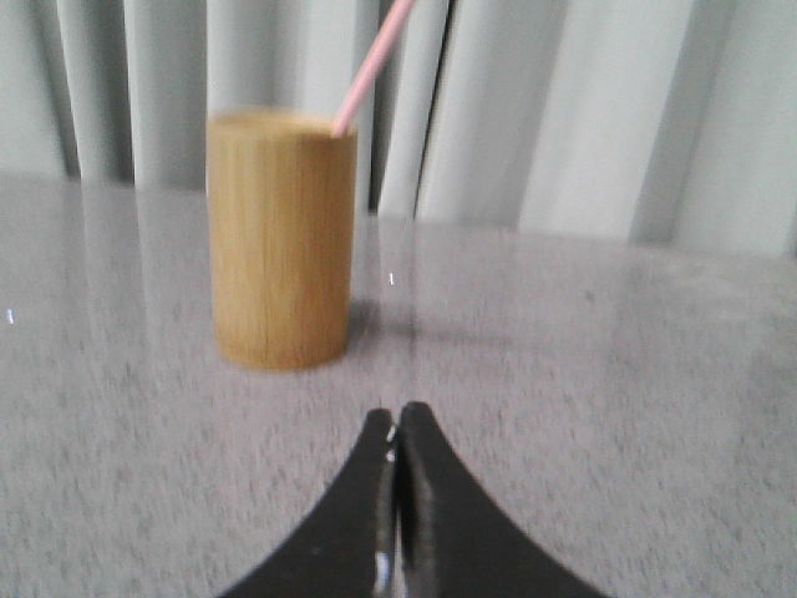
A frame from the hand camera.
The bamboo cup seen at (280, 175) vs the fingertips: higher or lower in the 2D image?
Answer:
Higher
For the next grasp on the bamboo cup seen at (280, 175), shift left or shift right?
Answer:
Left
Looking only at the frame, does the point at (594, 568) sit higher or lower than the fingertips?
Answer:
Lower
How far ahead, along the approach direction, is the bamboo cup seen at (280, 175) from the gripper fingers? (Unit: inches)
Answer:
8.0 inches
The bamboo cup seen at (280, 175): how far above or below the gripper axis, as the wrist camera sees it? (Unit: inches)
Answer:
0.6 inches up
